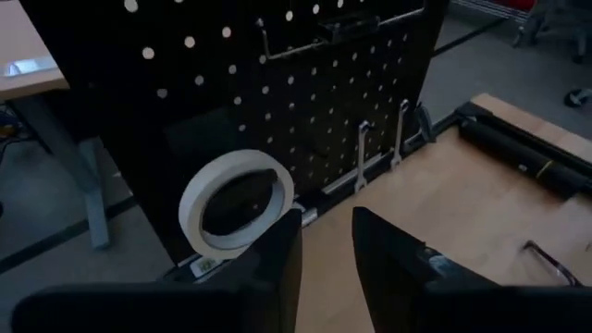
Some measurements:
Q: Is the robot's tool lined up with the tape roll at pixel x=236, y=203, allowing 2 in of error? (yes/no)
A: No.
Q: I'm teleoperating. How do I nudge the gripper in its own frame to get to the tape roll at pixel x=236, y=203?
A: 2.3 in left; 2.0 in down; 4.5 in forward.
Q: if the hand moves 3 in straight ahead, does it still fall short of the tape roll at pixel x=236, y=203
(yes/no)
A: Yes.
